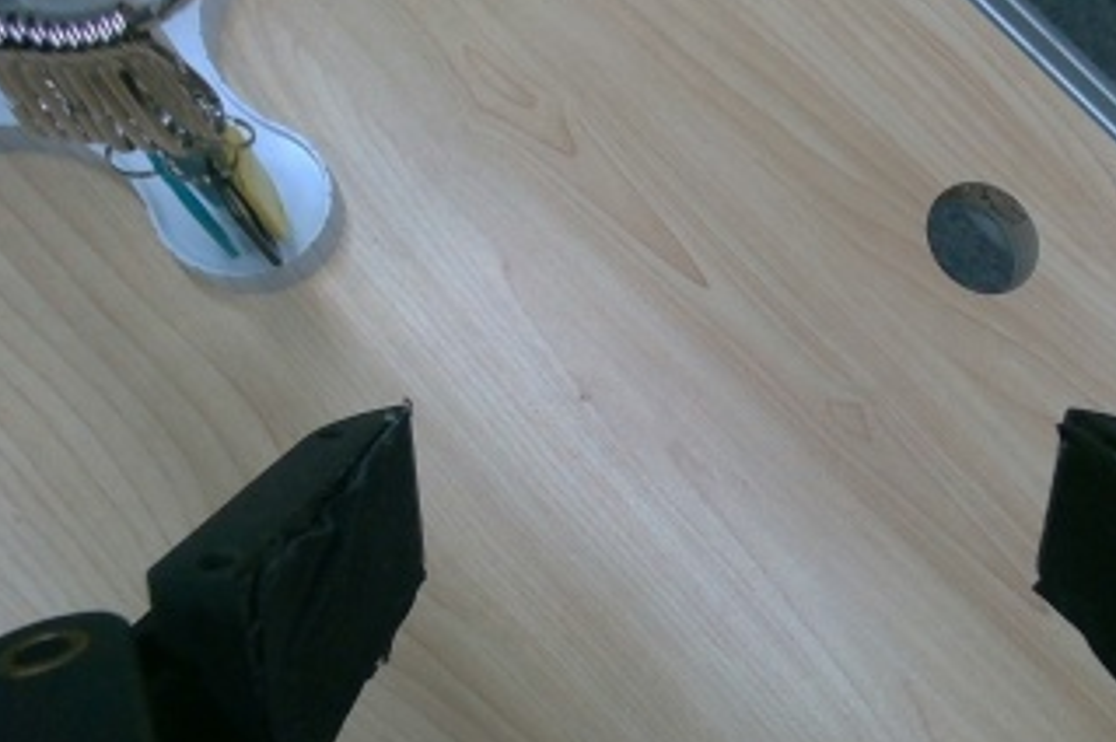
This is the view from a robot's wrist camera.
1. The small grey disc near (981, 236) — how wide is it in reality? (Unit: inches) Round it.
2 inches.
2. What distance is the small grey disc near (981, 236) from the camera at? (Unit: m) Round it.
0.32 metres.
